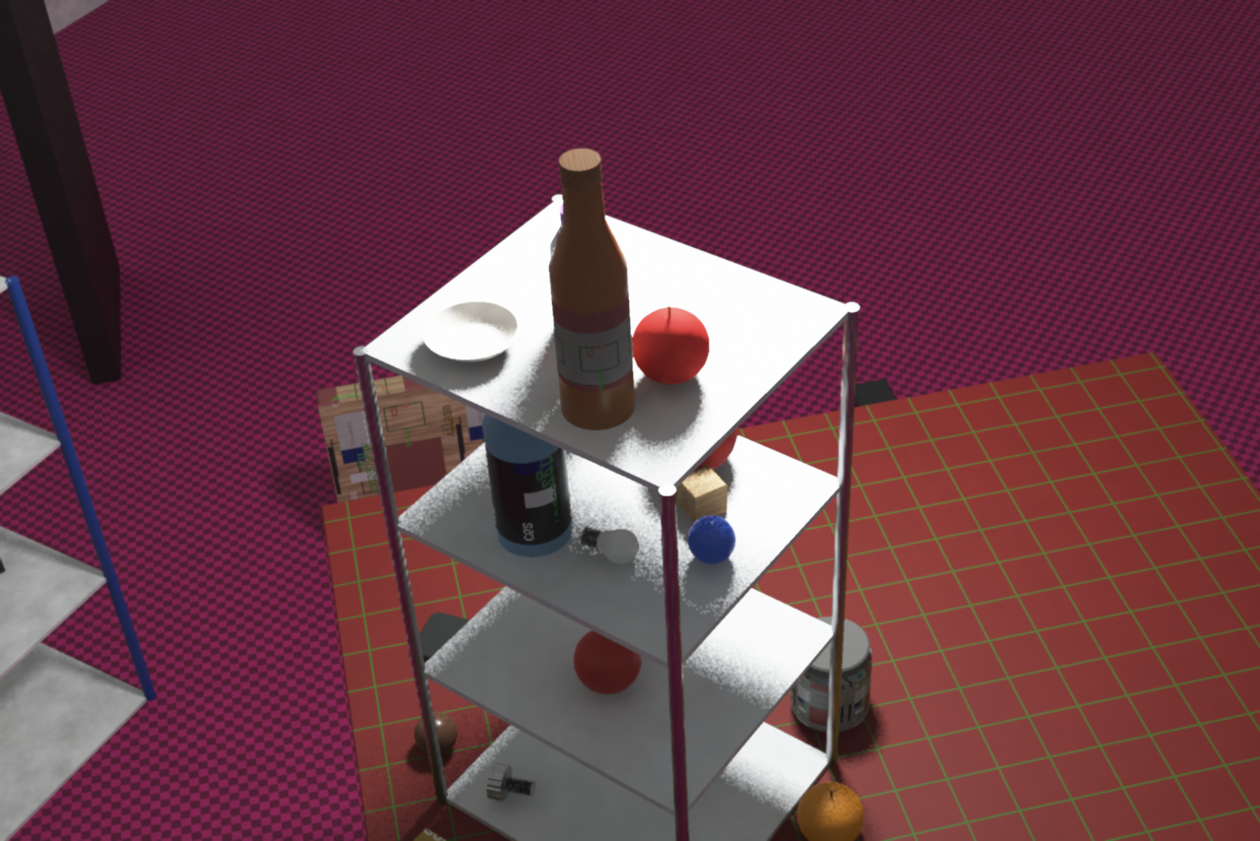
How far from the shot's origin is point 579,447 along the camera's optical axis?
1.384 m

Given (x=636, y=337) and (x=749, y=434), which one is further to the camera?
(x=749, y=434)

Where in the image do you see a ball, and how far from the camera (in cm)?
[443,733], 190.2 cm

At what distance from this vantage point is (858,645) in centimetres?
188.9

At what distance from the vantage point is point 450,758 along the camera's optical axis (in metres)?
1.926

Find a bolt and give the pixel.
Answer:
[506,783]

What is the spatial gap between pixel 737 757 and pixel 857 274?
7.519 feet

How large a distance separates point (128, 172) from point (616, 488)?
322.6cm

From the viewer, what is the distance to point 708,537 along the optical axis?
1533 millimetres

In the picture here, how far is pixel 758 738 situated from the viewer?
6.295 ft

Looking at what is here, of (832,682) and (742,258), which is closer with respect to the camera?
(832,682)

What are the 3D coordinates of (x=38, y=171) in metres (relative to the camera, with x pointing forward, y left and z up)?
(3.511, 1.173, 0.493)

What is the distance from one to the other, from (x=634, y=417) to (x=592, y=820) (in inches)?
23.90

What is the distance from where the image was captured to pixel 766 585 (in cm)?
210.3

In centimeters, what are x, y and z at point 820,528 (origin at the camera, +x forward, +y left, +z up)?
(217.3, -23.4, -13.2)

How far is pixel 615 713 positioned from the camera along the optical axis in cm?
169.5

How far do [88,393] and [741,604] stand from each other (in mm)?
2429

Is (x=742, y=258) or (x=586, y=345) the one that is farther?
(x=742, y=258)

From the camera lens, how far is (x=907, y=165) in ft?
14.376
